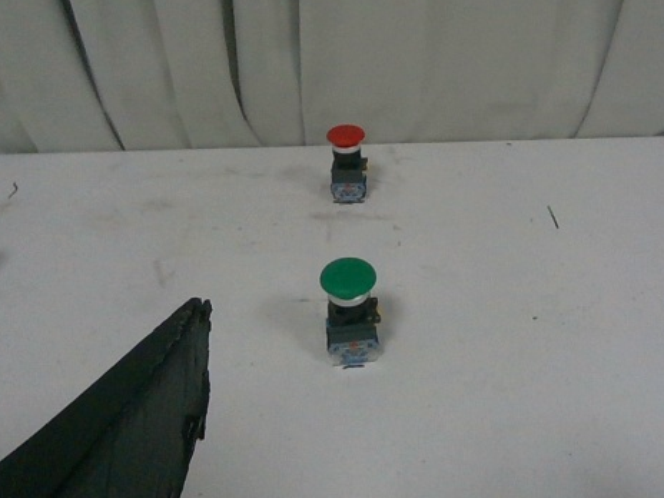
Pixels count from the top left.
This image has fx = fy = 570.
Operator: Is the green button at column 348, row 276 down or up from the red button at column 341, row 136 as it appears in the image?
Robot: down
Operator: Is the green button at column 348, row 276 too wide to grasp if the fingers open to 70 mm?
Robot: no
